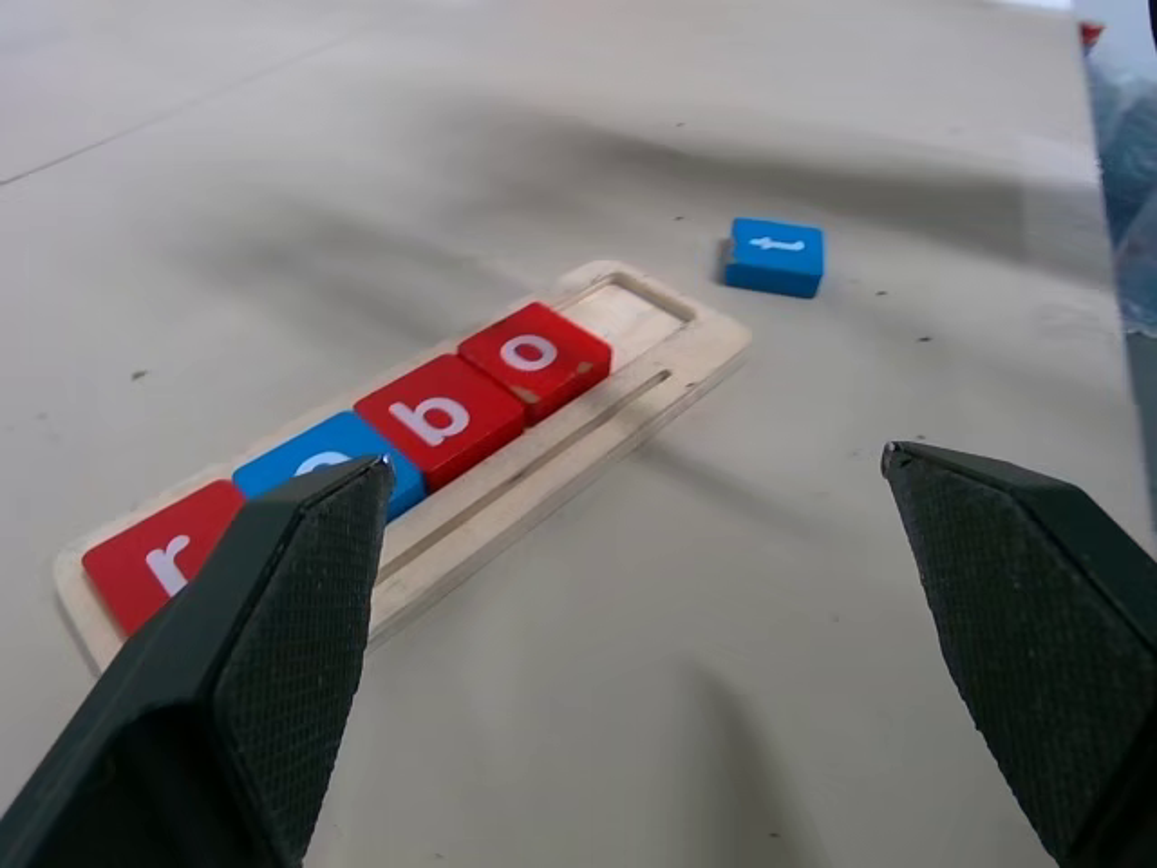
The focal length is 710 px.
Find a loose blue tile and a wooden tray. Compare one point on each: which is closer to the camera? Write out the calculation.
Loose blue tile: pixel (776, 254), depth ≈ 23.6 cm
Wooden tray: pixel (624, 387), depth ≈ 19.5 cm
Depths: 19.5 < 23.6
Closer: wooden tray
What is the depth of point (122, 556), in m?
0.136
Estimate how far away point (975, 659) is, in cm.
8.2
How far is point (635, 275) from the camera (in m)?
0.230
